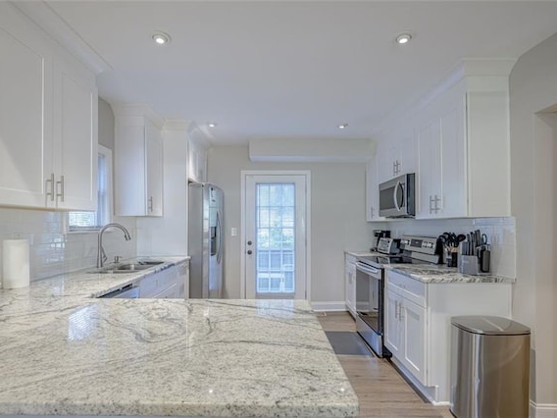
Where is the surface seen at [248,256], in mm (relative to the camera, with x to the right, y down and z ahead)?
(-430, 676, 4788)

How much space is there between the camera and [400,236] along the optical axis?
4292mm

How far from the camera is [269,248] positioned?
4.87 m

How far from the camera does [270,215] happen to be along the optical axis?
4.86 meters

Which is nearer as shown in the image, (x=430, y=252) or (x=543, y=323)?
(x=543, y=323)

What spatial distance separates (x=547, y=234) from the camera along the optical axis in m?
2.16

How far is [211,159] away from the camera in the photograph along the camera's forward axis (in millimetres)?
4802

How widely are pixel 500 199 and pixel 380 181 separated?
186 cm

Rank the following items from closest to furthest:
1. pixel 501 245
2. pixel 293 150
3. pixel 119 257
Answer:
pixel 501 245 < pixel 119 257 < pixel 293 150

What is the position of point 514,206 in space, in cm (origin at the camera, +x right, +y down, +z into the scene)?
(162, -2, 236)

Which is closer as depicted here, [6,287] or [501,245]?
[6,287]

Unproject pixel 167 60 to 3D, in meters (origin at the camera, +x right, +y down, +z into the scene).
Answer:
(-0.74, -0.98, 2.21)

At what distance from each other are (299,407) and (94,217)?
9.15ft

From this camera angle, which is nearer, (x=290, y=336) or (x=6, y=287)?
(x=290, y=336)

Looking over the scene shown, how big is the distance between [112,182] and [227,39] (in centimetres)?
190

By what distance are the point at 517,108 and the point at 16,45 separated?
2.97m

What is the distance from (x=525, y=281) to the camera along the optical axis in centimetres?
225

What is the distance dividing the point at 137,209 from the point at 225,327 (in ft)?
7.66

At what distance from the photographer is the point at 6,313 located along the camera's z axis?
1352mm

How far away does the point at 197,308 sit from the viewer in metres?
1.44

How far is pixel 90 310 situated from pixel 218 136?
318 cm

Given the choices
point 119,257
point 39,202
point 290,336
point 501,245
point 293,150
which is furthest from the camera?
point 293,150

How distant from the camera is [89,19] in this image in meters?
1.74
